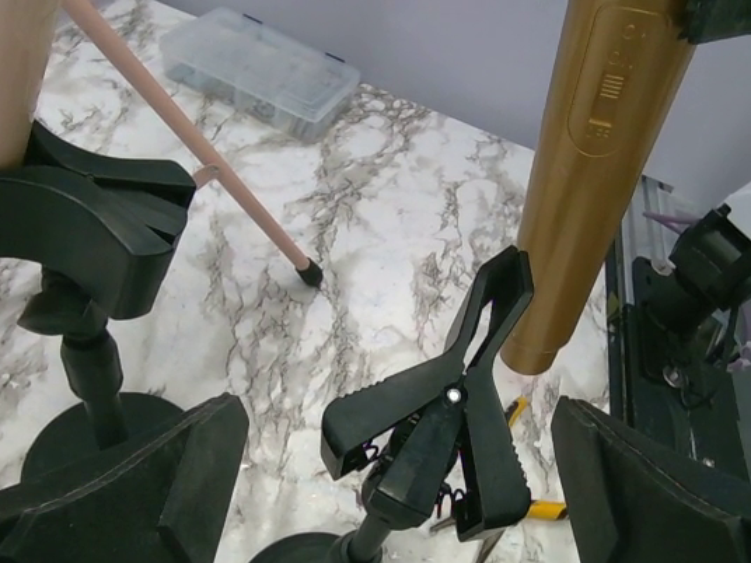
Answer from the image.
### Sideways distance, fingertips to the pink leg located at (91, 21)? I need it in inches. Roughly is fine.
Left: 7 inches.

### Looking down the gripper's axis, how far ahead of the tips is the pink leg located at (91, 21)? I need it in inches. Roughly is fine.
~9 inches.

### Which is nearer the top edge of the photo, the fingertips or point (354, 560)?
The fingertips.

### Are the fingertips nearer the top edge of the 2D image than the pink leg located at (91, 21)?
No.

